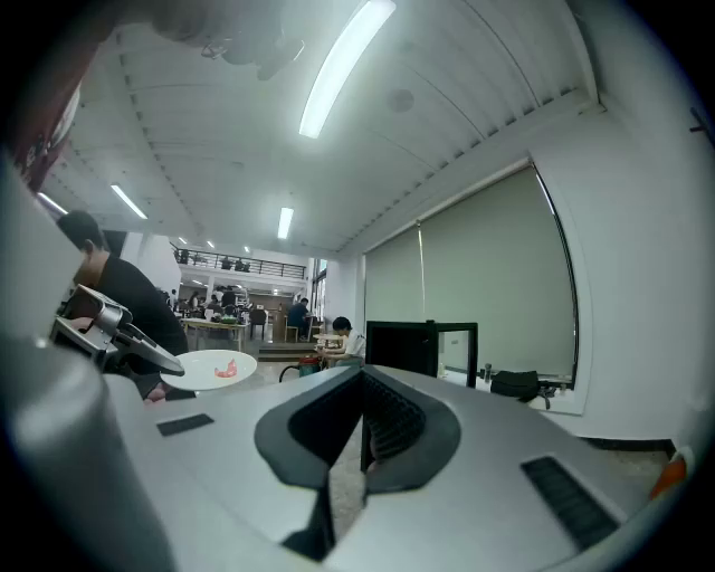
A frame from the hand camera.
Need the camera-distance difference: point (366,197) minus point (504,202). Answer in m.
How much farther point (366,197) is than point (504,202) from the camera: 1.03 m.
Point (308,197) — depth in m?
Point (308,197) lies at roughly 2.35 m from the camera.
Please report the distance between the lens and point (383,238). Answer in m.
The image puts point (383,238) at a depth of 2.94 m.
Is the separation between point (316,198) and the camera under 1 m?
No
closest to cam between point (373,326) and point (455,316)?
Weighing point (373,326) against point (455,316) for camera distance, the nearer is point (373,326).
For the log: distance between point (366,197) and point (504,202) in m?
As the crow flies, point (366,197) to point (504,202) is 1.78 m.
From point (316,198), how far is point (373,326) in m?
Point (316,198) and point (373,326) are 2.28 m apart.
